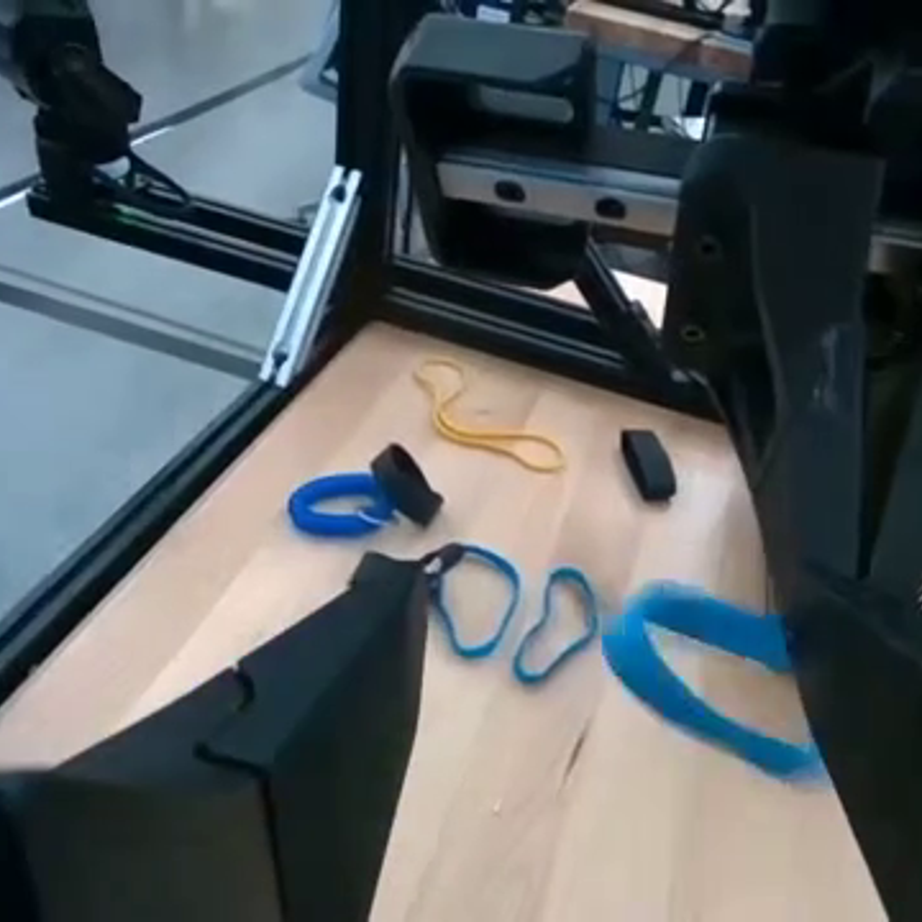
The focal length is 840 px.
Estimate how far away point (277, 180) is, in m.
2.75
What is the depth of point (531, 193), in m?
0.16
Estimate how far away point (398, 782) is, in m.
0.09
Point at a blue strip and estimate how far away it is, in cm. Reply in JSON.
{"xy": [362, 523], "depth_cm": 44.9}
